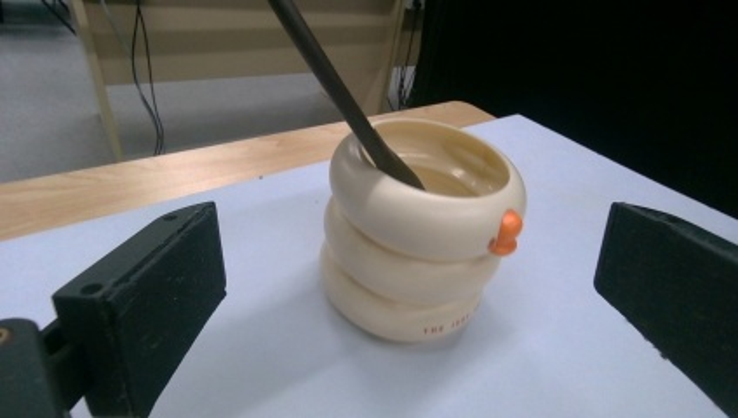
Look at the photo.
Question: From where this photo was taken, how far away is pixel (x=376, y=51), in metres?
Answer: It's 1.717 metres away.

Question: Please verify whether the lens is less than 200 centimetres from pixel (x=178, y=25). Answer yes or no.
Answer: yes

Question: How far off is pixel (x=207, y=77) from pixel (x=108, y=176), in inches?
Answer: My estimate is 46.9 inches.

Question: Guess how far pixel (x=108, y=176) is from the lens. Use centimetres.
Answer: 32.5 centimetres.

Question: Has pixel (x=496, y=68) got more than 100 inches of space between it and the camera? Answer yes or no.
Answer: no

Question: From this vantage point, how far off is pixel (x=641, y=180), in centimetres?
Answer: Maybe 43.3 centimetres.

